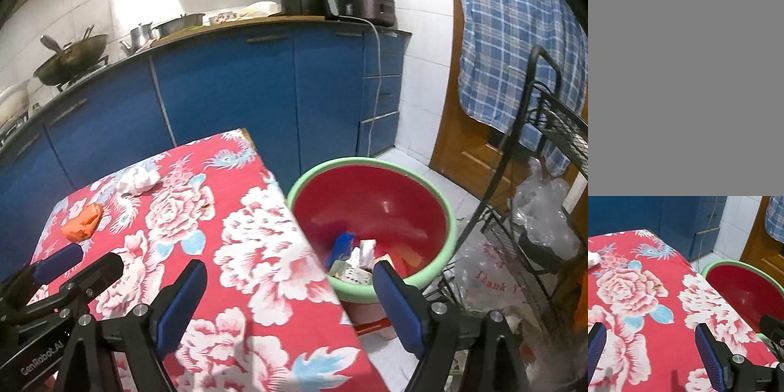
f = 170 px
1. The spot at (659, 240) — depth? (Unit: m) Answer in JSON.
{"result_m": 0.402}
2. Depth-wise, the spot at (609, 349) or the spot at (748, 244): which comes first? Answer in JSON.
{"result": "spot at (609, 349)"}
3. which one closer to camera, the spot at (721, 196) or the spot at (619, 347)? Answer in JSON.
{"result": "spot at (619, 347)"}
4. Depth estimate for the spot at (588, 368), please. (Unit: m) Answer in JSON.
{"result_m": 0.073}
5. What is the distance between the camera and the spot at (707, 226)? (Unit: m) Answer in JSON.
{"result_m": 1.218}
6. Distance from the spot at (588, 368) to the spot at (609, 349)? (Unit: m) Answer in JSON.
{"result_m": 0.123}
